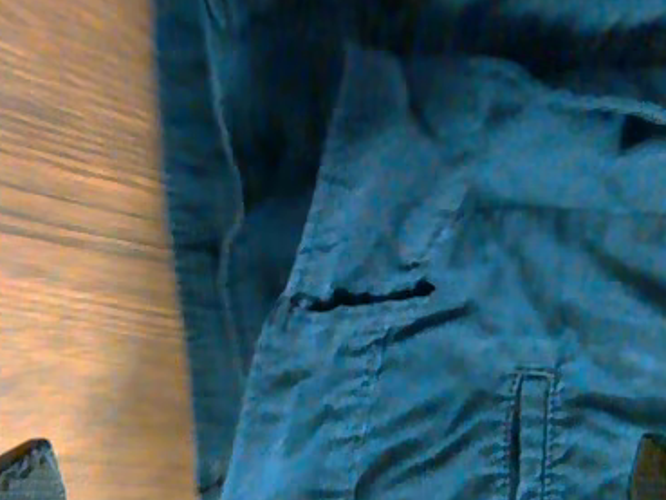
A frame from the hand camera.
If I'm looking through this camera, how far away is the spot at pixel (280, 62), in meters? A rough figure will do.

approx. 0.16 meters

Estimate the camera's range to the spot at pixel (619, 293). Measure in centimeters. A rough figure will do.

approx. 19 centimeters

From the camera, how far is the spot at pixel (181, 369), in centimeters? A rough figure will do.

approx. 18 centimeters

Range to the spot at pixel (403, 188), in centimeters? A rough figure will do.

approx. 17 centimeters

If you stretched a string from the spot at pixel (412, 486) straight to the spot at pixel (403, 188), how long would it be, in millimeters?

approx. 91 millimeters

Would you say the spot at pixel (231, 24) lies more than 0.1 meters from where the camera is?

yep

